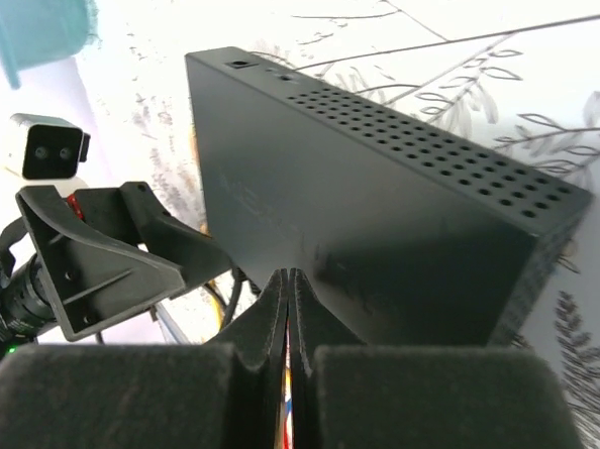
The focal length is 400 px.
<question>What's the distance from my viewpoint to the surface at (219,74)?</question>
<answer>15.0cm</answer>
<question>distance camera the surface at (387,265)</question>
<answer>11.1cm</answer>
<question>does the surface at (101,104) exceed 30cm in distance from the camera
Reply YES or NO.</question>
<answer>YES</answer>
